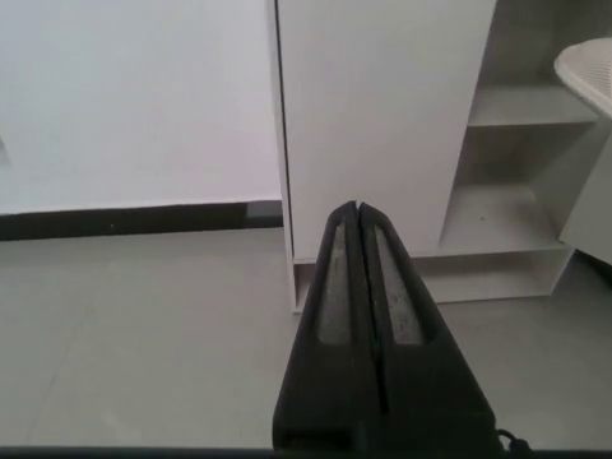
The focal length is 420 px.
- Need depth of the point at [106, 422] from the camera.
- 61.1 centimetres or so.
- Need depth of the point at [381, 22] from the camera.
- 43.8 centimetres or so.
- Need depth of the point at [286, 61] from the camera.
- 45.3 centimetres or so.
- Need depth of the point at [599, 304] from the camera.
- 75.5 centimetres or so.
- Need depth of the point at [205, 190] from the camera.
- 84.8 centimetres or so.
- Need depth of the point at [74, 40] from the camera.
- 66.6 centimetres or so.
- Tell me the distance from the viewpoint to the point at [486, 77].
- 68.4 centimetres, roughly.
